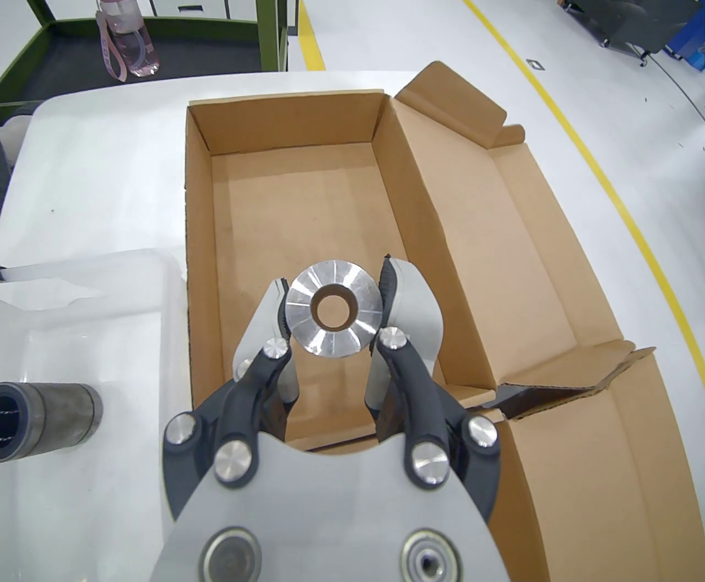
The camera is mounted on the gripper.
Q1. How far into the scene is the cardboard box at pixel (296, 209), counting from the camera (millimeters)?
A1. around 298 mm

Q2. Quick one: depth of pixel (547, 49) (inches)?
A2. around 69.7 in

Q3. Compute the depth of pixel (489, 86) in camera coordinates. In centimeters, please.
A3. around 143.8 cm

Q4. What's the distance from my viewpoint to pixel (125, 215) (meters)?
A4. around 0.281 m

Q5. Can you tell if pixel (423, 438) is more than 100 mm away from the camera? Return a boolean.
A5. false

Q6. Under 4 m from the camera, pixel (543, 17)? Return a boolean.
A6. true

